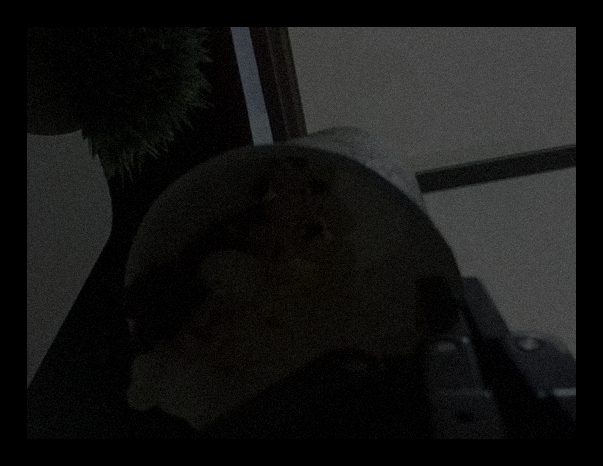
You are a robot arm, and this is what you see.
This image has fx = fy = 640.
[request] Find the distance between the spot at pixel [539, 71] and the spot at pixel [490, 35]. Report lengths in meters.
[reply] Roughly 0.14m in a straight line.
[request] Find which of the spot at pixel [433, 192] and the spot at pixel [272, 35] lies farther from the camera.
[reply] The spot at pixel [433, 192].
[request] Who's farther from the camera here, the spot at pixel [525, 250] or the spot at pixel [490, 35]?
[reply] I think the spot at pixel [525, 250].
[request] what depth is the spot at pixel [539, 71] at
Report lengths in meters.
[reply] Maybe 1.34m.
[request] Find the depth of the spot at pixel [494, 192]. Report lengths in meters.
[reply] Roughly 1.49m from the viewpoint.
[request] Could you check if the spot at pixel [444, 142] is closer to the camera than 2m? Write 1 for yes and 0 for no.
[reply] 1
